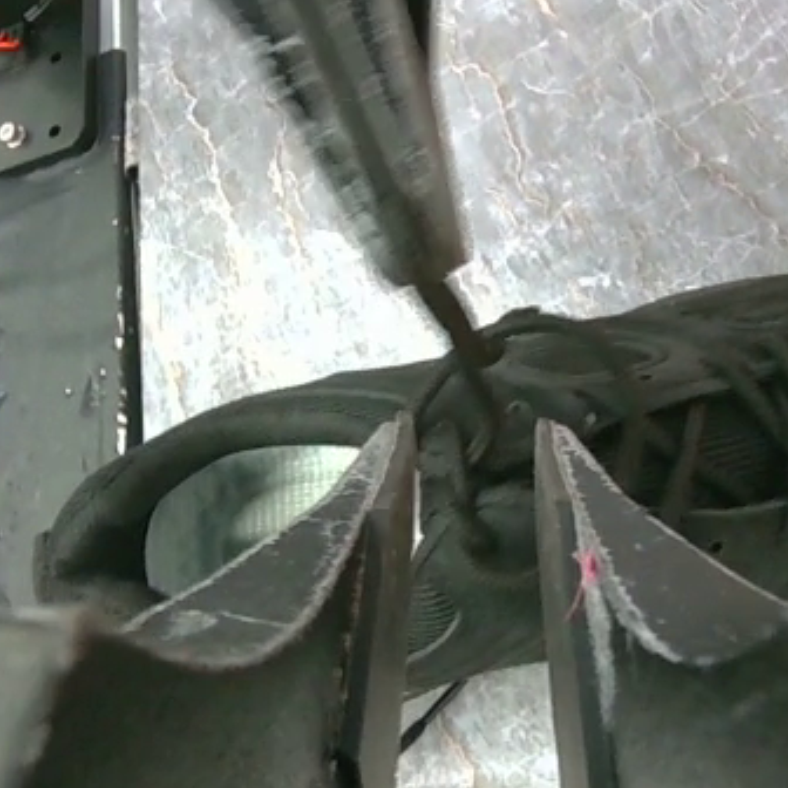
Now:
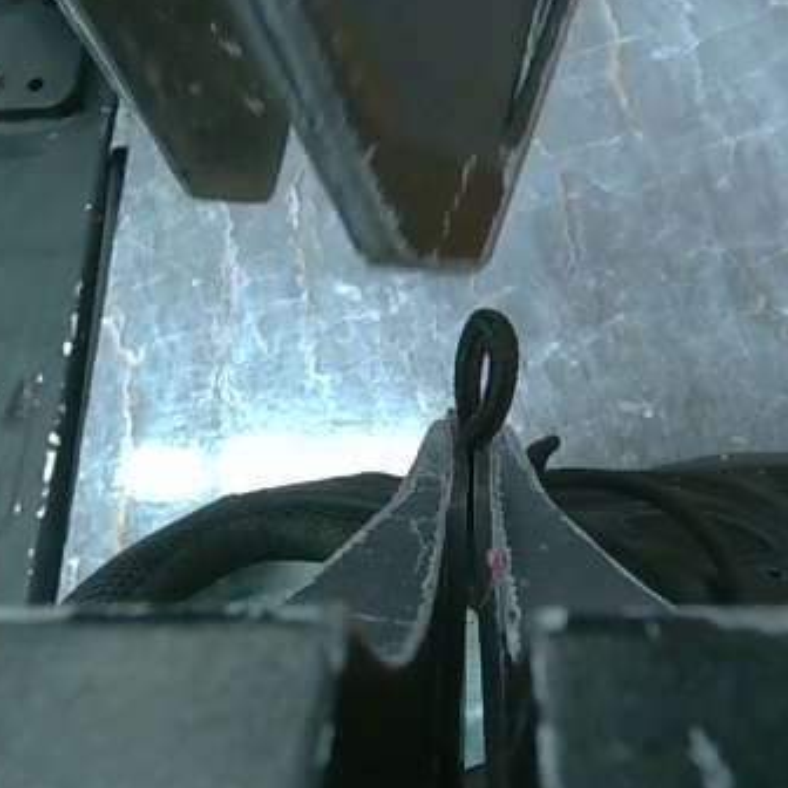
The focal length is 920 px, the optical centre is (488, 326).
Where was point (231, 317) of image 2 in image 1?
[241, 285]
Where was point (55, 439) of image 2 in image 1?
[122, 419]
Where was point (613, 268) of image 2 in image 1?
[556, 161]
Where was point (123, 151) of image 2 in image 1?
[134, 168]
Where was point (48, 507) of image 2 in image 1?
hidden
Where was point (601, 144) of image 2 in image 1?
[530, 52]
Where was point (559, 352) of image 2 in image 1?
[519, 248]
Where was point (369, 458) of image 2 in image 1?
hidden
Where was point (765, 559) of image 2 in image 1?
[641, 367]
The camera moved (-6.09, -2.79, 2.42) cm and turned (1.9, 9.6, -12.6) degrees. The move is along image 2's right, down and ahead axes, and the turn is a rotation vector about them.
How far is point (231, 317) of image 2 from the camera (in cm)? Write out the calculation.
Same point in image 1: (241, 285)
Lens distortion: small
Corrected for the turn = (241, 285) rotated by (-1.9, -9.6, 12.6) degrees = (81, 240)
Disparity in x = 81 - 231 = -150 px
Pixels from centre = 81 - 488 = -407 px
Depth = (focal length × move right - pixels from centre × move ahead) / disparity = (920 × (-6.09) - (-407) × 2.42) / (-150) = (-5602.8 - (-984.94)) / (-150) = -4617.86 / (-150) = 30.8 cm
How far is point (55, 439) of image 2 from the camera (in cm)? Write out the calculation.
Same point in image 1: (122, 419)
Lens distortion: small
Corrected for the turn = (122, 419) rotated by (-1.9, -9.6, 12.6) degrees = (-88, 352)
Disparity in x = -88 - 55 = -143 px
Pixels from centre = -88 - 488 = -576 px
Depth = (focal length × move right - pixels from centre × move ahead) / disparity = (920 × (-6.09) - (-576) × 2.42) / (-143) = (-5602.8 - (-1393.92)) / (-143) = -4208.88 / (-143) = 29.4 cm
